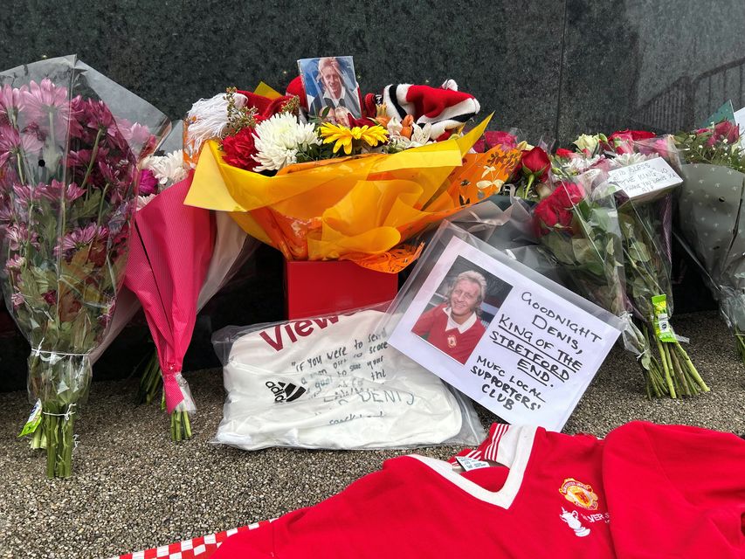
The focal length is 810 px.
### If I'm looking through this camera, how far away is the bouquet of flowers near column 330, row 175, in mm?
About 1124 mm from the camera.

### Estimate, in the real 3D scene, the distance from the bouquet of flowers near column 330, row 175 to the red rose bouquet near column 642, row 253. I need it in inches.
They're about 21.4 in apart.

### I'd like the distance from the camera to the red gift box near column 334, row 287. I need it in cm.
I'd say 125.6 cm.

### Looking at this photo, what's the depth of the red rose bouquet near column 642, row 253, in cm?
About 132.0 cm.

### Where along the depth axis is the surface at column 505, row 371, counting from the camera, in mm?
That's 1240 mm.

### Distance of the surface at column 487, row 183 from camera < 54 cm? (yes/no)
No

